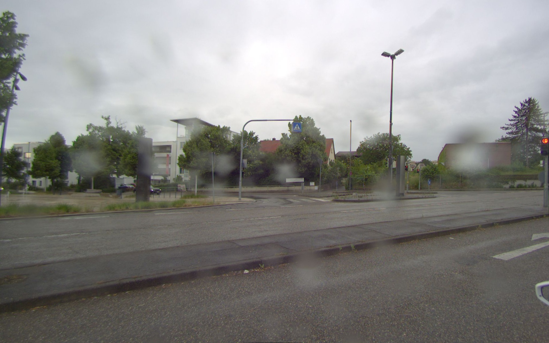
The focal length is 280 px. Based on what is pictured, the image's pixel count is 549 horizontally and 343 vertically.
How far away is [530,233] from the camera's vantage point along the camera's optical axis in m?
7.31

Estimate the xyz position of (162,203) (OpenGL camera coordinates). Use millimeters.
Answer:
(-5450, -1352, -13445)

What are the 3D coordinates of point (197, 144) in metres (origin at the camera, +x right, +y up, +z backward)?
(-7.74, 2.77, -27.59)

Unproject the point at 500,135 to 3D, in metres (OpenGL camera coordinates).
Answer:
(61.67, 10.13, -77.45)

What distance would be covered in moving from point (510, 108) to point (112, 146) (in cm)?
8965

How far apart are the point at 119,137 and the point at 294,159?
37921 millimetres

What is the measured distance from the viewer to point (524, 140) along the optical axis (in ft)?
219

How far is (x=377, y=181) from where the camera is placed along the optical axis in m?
42.0

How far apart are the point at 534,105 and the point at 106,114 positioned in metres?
94.5

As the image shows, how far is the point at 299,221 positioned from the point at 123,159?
28.3 m

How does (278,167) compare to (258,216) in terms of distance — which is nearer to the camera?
(258,216)

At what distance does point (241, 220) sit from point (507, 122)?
80367mm

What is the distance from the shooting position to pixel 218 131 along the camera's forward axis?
48668 mm

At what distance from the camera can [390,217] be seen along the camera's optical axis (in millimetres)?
9675

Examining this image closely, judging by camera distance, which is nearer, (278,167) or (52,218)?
(52,218)

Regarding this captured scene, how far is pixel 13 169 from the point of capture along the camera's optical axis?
4598 cm

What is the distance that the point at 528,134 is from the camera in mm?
65941

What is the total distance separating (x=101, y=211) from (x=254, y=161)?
3651cm

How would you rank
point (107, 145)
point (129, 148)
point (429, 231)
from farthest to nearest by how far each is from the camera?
point (107, 145), point (129, 148), point (429, 231)

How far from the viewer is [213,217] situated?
964 cm

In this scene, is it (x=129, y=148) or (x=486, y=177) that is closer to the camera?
(x=129, y=148)

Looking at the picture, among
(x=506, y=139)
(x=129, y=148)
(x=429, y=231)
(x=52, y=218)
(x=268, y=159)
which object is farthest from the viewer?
(x=506, y=139)

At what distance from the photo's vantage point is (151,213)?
10.6 metres
